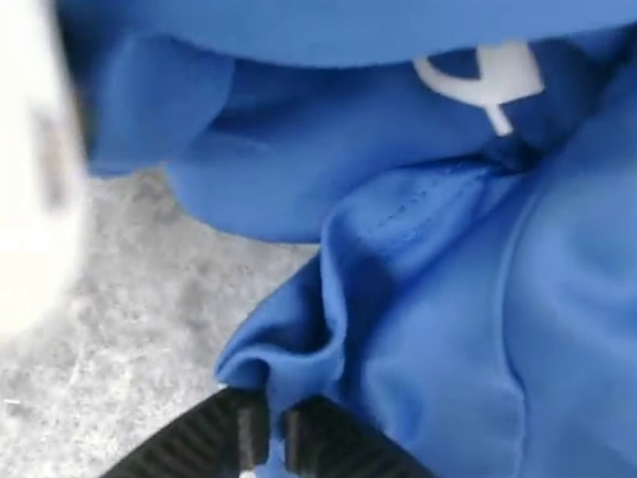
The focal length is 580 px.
The point at (x=239, y=168) — depth?
1) 11 cm 2) 22 cm 3) 44 cm
1) 11 cm
what is distance between the point at (x=571, y=288) and the point at (x=278, y=93)
1) 12 cm 2) 7 cm 3) 21 cm 4) 4 cm
2) 7 cm
The point at (x=353, y=263): less than 5 cm from camera?
1) Yes 2) No
2) No
